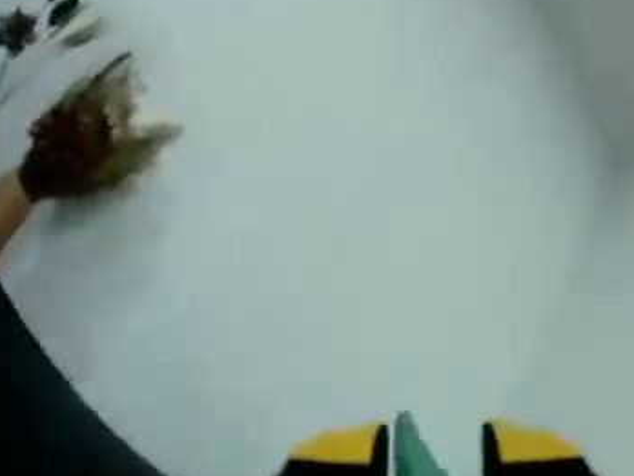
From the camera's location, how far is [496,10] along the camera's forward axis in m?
0.97

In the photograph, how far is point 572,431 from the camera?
1.880 feet

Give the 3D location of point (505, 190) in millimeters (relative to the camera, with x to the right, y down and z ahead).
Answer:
(465, -122, 865)

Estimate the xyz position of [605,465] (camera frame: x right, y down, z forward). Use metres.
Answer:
(0.489, 0.436, 0.458)

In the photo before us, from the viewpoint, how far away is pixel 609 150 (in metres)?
1.19

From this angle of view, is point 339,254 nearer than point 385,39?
Yes

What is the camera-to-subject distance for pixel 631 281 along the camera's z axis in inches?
28.99

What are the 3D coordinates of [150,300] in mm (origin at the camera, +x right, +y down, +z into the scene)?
(-259, 89, 537)

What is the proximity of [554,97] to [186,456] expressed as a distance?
4.593 feet

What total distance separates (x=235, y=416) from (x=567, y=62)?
5.163 feet

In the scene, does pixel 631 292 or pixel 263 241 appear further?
pixel 631 292

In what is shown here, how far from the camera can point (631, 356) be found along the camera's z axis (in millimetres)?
589

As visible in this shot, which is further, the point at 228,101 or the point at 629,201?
the point at 629,201

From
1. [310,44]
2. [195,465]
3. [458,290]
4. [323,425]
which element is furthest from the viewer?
[458,290]

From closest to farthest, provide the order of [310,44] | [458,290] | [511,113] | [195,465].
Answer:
[195,465], [310,44], [458,290], [511,113]

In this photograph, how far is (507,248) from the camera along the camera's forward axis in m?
0.84

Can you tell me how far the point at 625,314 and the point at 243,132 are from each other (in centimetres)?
93.4

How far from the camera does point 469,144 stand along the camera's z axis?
0.83m

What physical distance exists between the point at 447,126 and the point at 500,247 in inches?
12.41

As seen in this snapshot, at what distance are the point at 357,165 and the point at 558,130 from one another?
78.6cm

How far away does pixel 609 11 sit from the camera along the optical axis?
2.899ft

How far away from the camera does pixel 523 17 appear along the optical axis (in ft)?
3.43

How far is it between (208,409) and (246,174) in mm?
374
